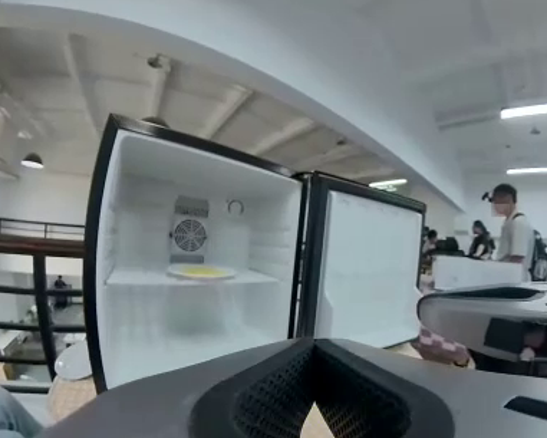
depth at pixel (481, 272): 41.0 inches
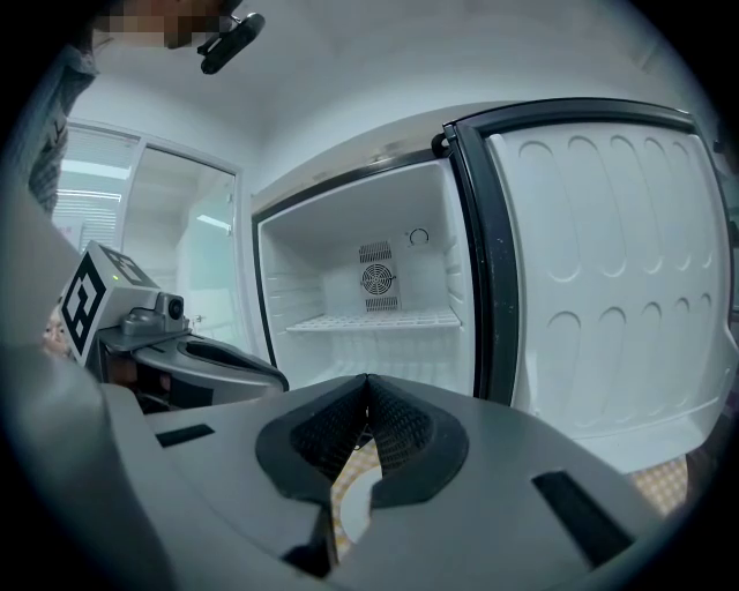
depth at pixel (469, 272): 8.0 inches
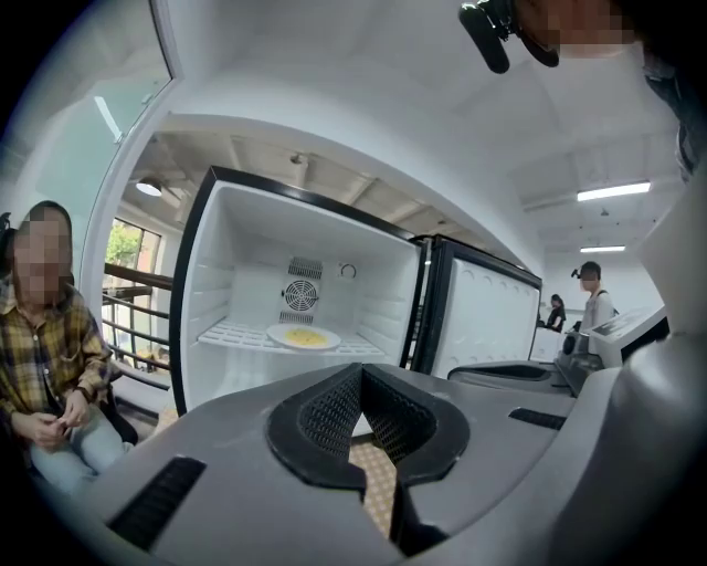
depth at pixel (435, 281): 11.3 inches
